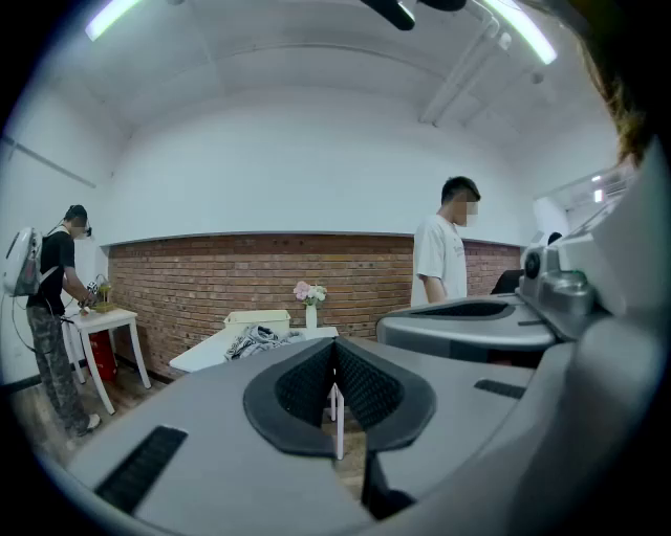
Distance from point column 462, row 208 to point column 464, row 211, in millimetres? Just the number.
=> 23
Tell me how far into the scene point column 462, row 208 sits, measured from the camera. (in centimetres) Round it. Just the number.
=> 76
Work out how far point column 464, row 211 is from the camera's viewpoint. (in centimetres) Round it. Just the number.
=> 76
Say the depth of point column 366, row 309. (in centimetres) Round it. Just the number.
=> 117
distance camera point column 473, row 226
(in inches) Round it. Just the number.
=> 48
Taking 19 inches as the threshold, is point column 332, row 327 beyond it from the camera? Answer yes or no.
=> Yes
